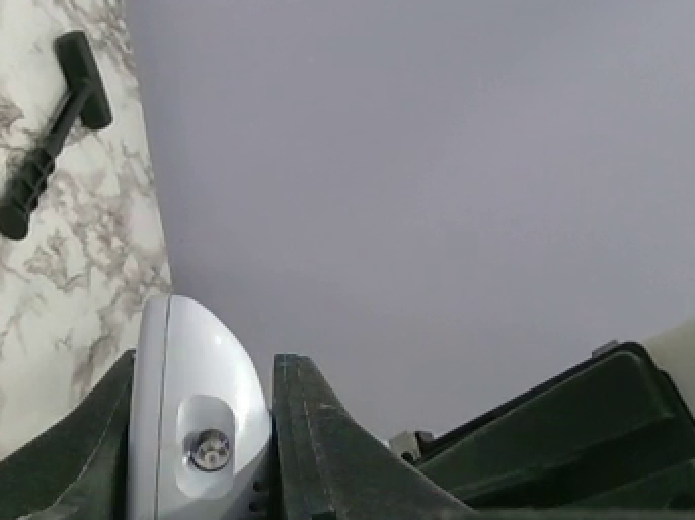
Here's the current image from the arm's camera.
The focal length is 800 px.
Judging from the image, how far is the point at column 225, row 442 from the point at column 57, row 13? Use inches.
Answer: 21.8
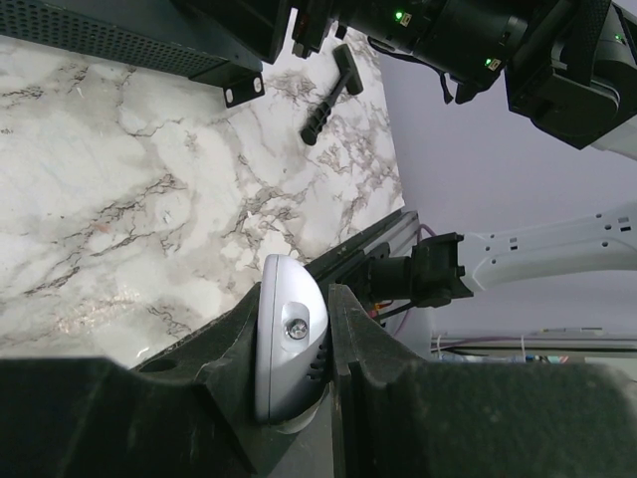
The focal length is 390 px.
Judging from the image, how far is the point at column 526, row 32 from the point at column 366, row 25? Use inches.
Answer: 3.5
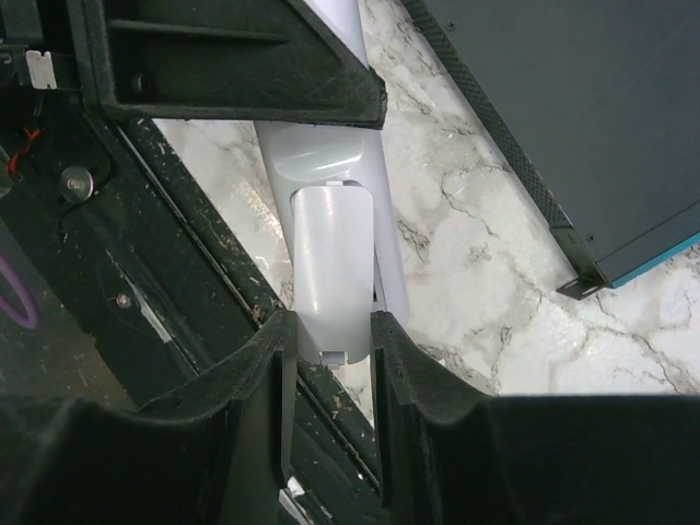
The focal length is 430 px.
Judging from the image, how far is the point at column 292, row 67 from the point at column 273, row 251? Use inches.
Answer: 8.3
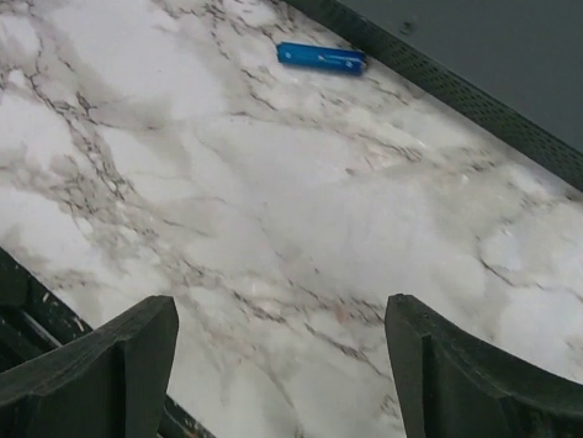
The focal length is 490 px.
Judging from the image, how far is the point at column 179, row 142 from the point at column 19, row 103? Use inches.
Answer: 4.5
